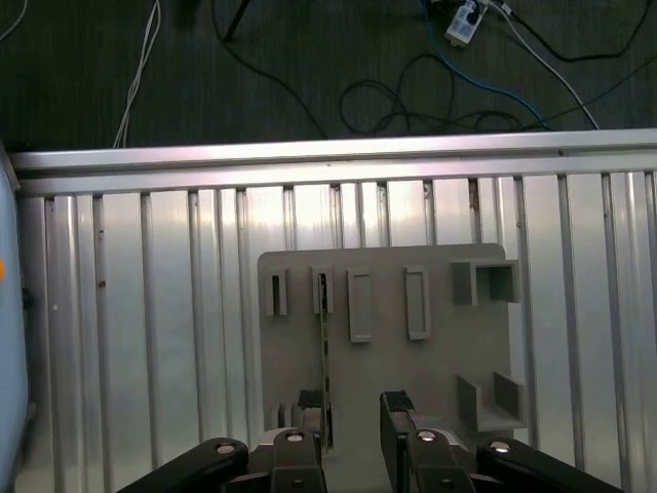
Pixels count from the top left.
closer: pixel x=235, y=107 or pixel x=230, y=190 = pixel x=230, y=190
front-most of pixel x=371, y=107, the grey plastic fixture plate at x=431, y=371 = grey plastic fixture plate at x=431, y=371
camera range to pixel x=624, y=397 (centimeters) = 35.0
